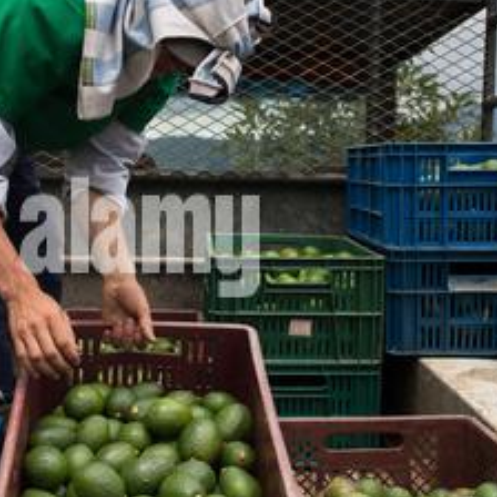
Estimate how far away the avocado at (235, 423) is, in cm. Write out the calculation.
Opposite edges: (233, 402), (233, 440)
True size ≈ 9.1 cm
Size in the image = 440 − 402 = 38 px
Focal length ≈ 840 px
Depth = focal length × true size / size in the image = 840 × 9.1 / 38 = 201.2 cm
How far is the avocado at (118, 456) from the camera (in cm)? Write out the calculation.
Opposite edges: (102, 447), (129, 463)
True size ≈ 7.2 cm
Size in the image = √((129 − 102)² + (463 − 447)²) = 31 px
Depth = focal length × true size / size in the image = 840 × 7.2 / 31 = 195.1 cm
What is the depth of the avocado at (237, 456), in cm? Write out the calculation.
Opposite edges: (220, 455), (255, 455)
True size ≈ 7.7 cm
Size in the image = 255 − 220 = 35 px
Depth = focal length × true size / size in the image = 840 × 7.7 / 35 = 184.8 cm
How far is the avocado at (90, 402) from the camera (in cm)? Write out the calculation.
Opposite edges: (63, 401), (106, 401)
True size ≈ 11.1 cm
Size in the image = 106 − 63 = 43 px
Depth = focal length × true size / size in the image = 840 × 11.1 / 43 = 216.8 cm
